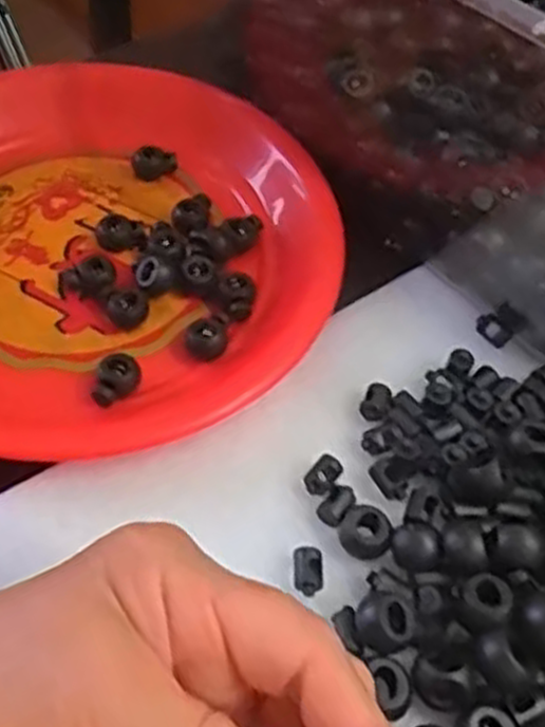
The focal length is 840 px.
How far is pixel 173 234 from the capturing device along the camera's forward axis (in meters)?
0.373

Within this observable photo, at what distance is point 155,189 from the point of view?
407 millimetres

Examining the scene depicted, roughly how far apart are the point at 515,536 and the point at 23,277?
22.3 centimetres

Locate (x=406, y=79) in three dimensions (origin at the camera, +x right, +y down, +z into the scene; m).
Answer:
(0.058, -0.123, 0.358)

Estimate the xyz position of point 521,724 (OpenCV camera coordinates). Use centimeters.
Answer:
(7.1, 10.3, 27.2)

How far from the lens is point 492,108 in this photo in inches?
14.12

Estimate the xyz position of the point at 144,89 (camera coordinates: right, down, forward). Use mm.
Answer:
(-67, -143, 419)

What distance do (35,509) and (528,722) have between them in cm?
17.0

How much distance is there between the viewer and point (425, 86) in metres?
0.358

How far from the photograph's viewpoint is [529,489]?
314 millimetres

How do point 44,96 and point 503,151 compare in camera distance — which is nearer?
point 503,151

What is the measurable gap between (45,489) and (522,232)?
0.691 ft

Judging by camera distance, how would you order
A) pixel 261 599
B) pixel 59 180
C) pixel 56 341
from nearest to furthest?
pixel 261 599, pixel 56 341, pixel 59 180

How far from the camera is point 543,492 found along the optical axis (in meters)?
0.313

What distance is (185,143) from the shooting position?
0.429m

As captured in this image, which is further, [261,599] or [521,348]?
[521,348]

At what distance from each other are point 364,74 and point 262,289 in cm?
10.5

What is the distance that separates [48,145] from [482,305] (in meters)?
0.230

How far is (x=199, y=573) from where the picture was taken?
22.5 cm

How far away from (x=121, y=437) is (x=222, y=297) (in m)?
0.085

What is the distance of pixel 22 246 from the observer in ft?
1.227

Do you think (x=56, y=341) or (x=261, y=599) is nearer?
(x=261, y=599)

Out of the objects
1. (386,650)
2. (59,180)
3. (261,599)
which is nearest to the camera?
(261,599)
